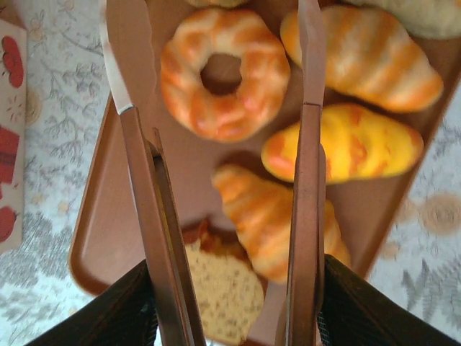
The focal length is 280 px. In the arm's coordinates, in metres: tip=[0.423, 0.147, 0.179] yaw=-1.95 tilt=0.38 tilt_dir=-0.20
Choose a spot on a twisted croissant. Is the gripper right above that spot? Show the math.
Twisted croissant: pixel (256, 203)
Where the gripper would land: (247, 200)
Gap right in the image ≈ 0.007 m
Gap up in the image ≈ -0.002 m
Image right, in the arm's axes = (cos(yaw), sin(yaw)) = (cos(-1.95), sin(-1.95)) = (-0.370, -0.929)
Image up, in the arm's axes = (-sin(yaw), cos(yaw)) = (0.929, -0.370)
Move = gap right · image right + gap up · image up = 0.007 · (-0.370, -0.929) + (-0.002) · (0.929, -0.370) = (-0.004, -0.006) m
Goal = tip + move = (0.423, 0.147) + (-0.004, -0.006) = (0.419, 0.141) m
Distance to move = √((-0.004)² + (-0.006)²) = 0.007 m
Lined up (within 0.02 m)? 0.007 < 0.02, so yes
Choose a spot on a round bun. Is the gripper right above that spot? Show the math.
Round bun: pixel (229, 118)
Where the gripper would land: (247, 200)
Gap right in the image ≈ -0.014 m
Gap up in the image ≈ 0.064 m
Image right, in the arm's axes = (cos(yaw), sin(yaw)) = (cos(-1.95), sin(-1.95)) = (-0.370, -0.929)
Image up, in the arm's axes = (-sin(yaw), cos(yaw)) = (0.929, -0.370)
Move = gap right · image right + gap up · image up = -0.014 · (-0.370, -0.929) + 0.064 · (0.929, -0.370) = (0.065, -0.011) m
Goal = tip + move = (0.423, 0.147) + (0.065, -0.011) = (0.488, 0.136) m
Distance to move = √(0.065² + (-0.011)²) = 0.066 m
Lined up (within 0.02 m)? 0.066 ≥ 0.02, so no
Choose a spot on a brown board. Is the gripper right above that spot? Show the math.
Brown board: pixel (106, 250)
Where the gripper would land: (247, 200)
Gap right in the image ≈ -0.141 m
Gap up in the image ≈ -0.056 m
Image right, in the arm's axes = (cos(yaw), sin(yaw)) = (cos(-1.95), sin(-1.95)) = (-0.370, -0.929)
Image up, in the arm's axes = (-sin(yaw), cos(yaw)) = (0.929, -0.370)
Move = gap right · image right + gap up · image up = -0.141 · (-0.370, -0.929) + (-0.056) · (0.929, -0.370) = (0.000, 0.152) m
Goal = tip + move = (0.423, 0.147) + (0.000, 0.152) = (0.423, 0.299) m
Distance to move = √(0.000² + 0.152²) = 0.152 m
Lined up (within 0.02 m)? 0.152 ≥ 0.02, so no
